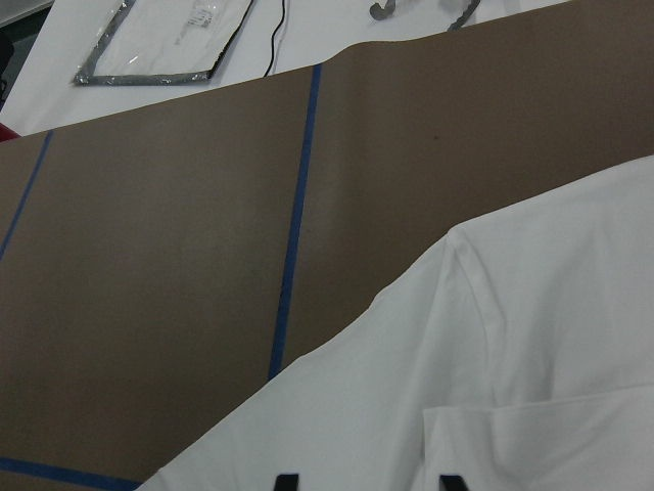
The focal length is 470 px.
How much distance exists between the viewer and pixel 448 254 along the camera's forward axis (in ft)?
1.115

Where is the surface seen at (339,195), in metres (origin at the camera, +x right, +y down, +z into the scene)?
(0.010, -0.041, 0.401)

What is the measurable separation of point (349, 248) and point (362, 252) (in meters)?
0.011

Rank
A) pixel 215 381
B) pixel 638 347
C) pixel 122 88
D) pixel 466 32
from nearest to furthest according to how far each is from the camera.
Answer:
pixel 638 347, pixel 215 381, pixel 466 32, pixel 122 88

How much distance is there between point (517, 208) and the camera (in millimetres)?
334

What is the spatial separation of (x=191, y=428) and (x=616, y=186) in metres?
0.350

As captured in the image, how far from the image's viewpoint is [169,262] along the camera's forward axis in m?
0.446

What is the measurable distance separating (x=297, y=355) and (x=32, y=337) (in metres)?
0.302

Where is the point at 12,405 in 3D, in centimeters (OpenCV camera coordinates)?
(-29.9, 15.3, 44.6)

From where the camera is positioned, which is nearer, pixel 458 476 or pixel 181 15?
pixel 458 476

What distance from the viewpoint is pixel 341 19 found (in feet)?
2.185

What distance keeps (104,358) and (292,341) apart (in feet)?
0.619

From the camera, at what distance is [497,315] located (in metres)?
0.309

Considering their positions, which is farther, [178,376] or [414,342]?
[178,376]

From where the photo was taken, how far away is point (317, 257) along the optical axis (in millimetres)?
384

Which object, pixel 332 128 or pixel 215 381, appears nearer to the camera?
pixel 215 381

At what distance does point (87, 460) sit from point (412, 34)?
58.1cm

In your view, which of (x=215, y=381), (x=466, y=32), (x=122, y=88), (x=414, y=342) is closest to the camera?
(x=414, y=342)

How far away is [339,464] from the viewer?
309 millimetres

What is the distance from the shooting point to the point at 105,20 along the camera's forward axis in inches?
36.63

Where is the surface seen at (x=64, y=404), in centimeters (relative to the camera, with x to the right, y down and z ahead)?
(-23.5, 14.3, 42.1)

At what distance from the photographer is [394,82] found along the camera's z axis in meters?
0.430

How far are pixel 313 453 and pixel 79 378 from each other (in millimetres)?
242
